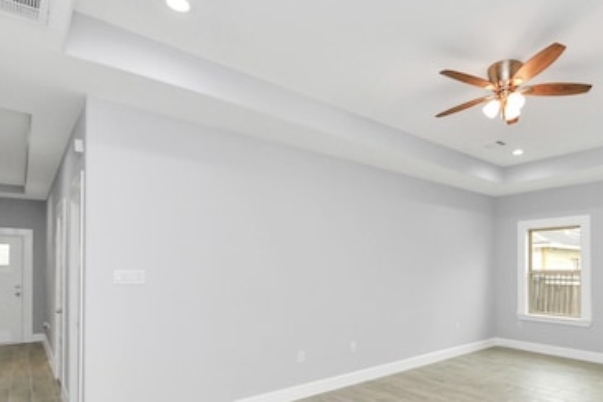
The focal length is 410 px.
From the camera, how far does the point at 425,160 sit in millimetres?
4668

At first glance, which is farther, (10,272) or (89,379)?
(10,272)

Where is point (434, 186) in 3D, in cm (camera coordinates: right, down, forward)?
(191, -20, 557)

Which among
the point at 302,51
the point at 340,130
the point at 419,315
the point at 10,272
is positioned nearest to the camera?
the point at 302,51

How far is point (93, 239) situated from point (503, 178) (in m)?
5.01

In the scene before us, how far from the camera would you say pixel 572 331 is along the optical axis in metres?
4.98

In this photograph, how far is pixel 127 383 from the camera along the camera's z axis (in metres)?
3.32

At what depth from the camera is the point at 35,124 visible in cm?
432

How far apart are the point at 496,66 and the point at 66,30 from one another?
8.55ft

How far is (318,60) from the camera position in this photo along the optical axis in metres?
3.18

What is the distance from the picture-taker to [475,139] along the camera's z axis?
180 inches

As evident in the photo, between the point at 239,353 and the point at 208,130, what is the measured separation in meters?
2.02

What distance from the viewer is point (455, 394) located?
150 inches

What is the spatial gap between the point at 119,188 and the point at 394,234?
119 inches

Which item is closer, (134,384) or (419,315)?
(134,384)

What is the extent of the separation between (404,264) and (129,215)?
10.4 ft

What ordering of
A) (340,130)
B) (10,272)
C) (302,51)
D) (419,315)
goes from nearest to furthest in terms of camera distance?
(302,51), (340,130), (419,315), (10,272)

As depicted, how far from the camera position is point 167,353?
3487 mm

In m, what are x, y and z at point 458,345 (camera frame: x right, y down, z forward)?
(2.37, 2.17, 5.55)

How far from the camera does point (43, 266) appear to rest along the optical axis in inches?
339

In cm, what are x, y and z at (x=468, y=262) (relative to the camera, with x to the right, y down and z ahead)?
(262, 95, 586)

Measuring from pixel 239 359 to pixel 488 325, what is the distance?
4.30 m

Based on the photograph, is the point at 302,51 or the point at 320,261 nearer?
the point at 302,51
